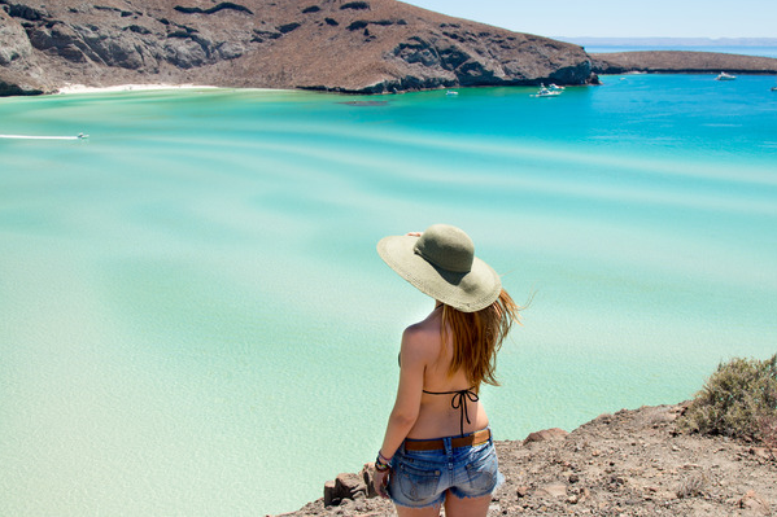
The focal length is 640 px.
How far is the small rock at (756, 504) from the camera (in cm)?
322.7
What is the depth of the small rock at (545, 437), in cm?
505.5
